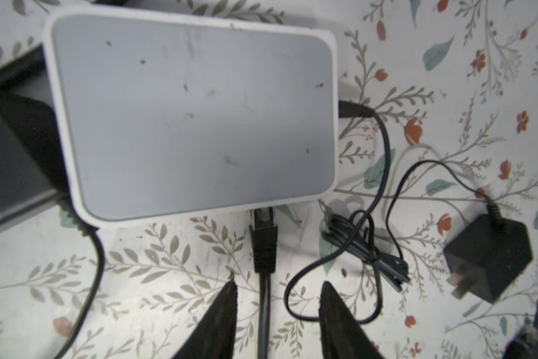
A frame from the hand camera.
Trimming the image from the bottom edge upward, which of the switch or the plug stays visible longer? The switch.
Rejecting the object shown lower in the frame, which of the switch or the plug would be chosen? The switch.
